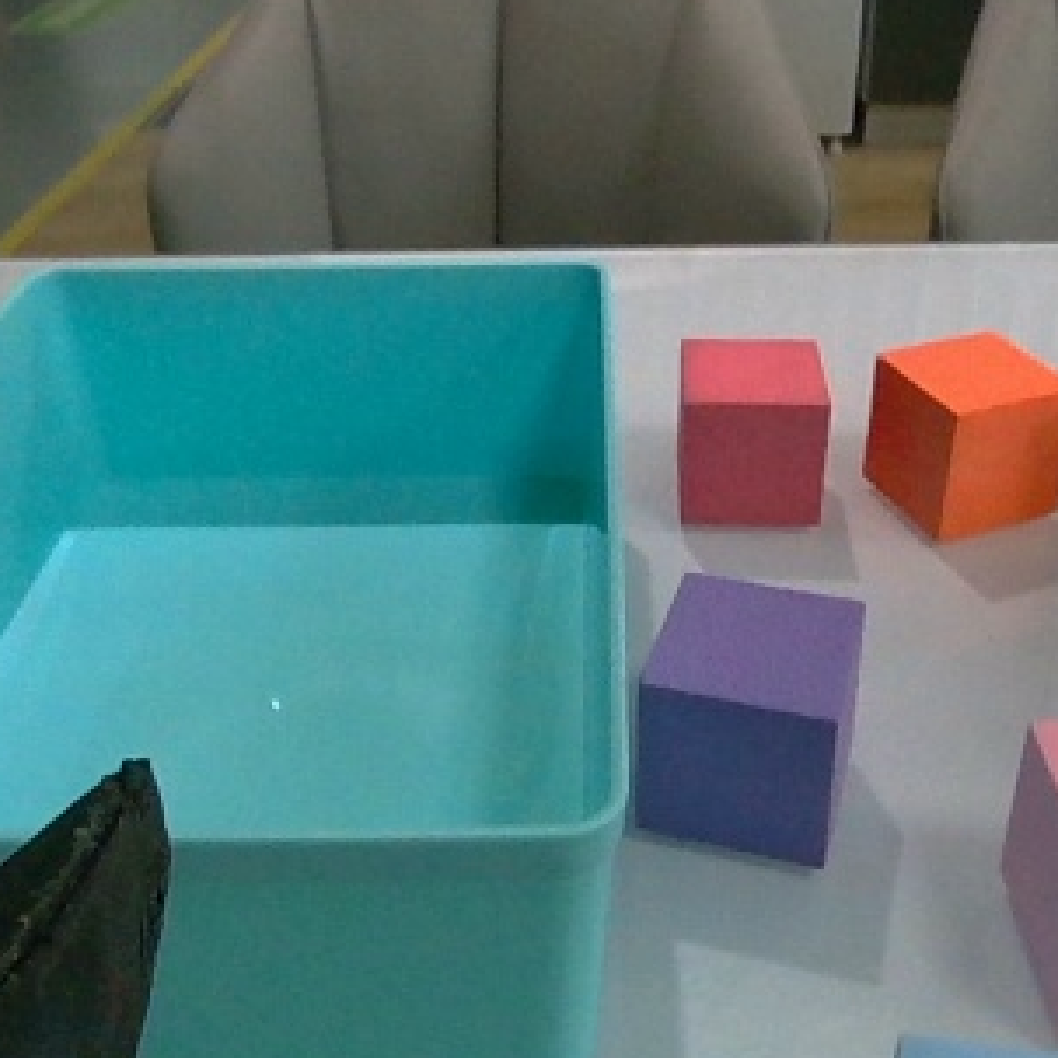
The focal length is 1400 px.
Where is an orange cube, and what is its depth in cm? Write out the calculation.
Position in the image: (968, 434)
Edge pixels: (957, 534), (982, 333)
Apparent size = sqrt((982 - 957)**2 + (534 - 333)**2) = 203 px
Physical size ~ 8.5 cm
Distance = focal length * physical size / apparent size = 1400 * 8.5 / 203 = 58.6 cm
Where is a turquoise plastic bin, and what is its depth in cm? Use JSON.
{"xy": [263, 532], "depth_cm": 57.8}
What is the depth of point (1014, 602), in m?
0.54
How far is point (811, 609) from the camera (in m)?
0.43
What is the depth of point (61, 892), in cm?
8.3
